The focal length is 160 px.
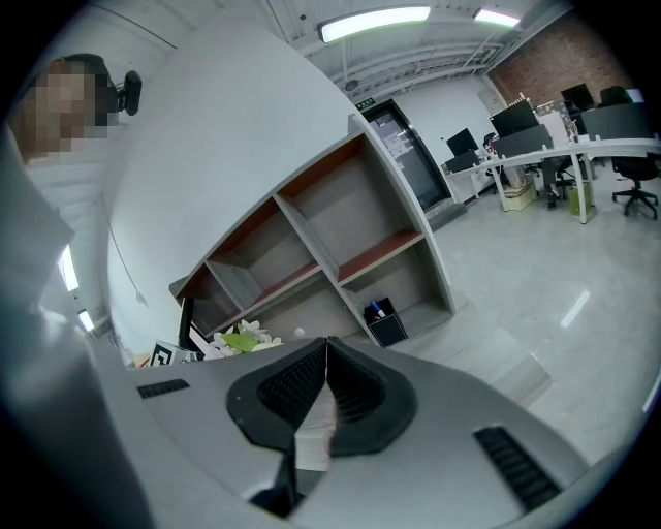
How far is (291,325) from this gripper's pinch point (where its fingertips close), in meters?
0.588

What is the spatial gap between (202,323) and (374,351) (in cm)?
73.9

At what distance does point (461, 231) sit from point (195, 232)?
307.5 centimetres

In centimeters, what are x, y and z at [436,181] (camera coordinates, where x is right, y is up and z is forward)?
(222.1, 168.9, 269.3)

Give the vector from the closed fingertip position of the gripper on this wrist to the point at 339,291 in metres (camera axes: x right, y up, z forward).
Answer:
(0.029, -0.025, 0.291)

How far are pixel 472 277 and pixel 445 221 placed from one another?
179.3 cm

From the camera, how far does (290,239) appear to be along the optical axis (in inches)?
20.11

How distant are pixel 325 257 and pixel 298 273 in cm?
10.3

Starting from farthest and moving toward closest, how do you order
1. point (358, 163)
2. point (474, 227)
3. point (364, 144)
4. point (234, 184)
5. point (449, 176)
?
point (449, 176) > point (474, 227) > point (234, 184) > point (358, 163) > point (364, 144)

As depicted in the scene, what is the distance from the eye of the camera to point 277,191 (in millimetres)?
339

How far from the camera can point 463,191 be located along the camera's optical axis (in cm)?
246.0

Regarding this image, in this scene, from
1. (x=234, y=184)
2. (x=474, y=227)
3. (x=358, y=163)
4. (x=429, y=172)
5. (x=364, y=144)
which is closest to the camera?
(x=364, y=144)

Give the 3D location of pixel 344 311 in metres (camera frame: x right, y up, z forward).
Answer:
(0.053, -0.189, 0.574)

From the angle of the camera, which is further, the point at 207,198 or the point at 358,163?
the point at 207,198

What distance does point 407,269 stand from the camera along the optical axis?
0.506 m

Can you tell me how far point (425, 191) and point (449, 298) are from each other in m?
3.315

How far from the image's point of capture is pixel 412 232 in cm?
37.8

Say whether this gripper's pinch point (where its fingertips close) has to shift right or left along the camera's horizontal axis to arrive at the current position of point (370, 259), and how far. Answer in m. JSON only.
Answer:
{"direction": "right", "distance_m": 0.111}

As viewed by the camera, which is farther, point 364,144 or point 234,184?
point 234,184

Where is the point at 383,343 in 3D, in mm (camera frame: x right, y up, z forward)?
(165, -254, 438)

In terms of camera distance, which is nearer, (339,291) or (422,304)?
(339,291)

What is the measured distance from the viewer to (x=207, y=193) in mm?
506

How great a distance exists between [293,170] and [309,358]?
0.521 meters

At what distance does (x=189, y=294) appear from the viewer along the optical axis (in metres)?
0.518

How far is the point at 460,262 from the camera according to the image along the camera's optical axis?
154.9 cm

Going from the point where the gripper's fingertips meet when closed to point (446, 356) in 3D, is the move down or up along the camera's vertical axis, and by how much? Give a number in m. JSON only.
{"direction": "down", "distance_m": 0.186}

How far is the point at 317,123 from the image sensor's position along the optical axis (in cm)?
40.4
